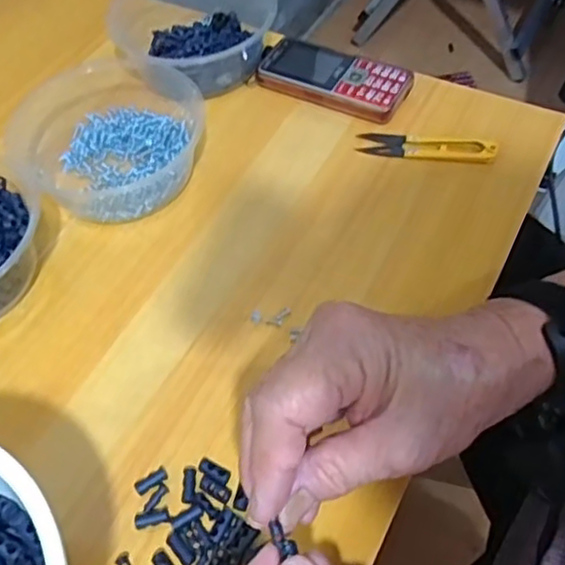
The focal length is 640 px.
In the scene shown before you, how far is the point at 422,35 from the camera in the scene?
56.21 inches

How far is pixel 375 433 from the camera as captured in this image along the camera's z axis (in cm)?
26.3

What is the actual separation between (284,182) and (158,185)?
0.098 m

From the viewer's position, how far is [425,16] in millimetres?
1444

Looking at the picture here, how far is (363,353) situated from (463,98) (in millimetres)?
369

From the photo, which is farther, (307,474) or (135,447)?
(135,447)

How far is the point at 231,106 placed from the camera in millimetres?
557

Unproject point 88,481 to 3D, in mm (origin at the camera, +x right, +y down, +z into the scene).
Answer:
(-112, 115, 371)

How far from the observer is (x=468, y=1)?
1.472 metres

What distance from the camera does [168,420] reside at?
38.8cm

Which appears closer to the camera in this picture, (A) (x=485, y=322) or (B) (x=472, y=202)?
(A) (x=485, y=322)

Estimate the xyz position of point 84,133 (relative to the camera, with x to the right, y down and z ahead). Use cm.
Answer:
(-16.3, -12.3, 52.3)

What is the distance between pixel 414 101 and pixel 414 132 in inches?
1.36

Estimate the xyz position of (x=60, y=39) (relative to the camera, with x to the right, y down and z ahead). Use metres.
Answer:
(-0.229, -0.251, 0.652)

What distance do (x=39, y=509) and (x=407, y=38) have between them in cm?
139.8

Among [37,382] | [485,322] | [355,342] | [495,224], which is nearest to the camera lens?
[355,342]

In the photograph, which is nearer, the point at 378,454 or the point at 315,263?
the point at 378,454

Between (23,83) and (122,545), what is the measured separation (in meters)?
0.454

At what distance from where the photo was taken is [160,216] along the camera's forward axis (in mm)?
486

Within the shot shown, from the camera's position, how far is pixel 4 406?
400 mm

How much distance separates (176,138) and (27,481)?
31.6cm

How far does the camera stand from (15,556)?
0.920ft

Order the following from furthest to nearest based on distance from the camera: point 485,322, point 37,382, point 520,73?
point 520,73
point 37,382
point 485,322
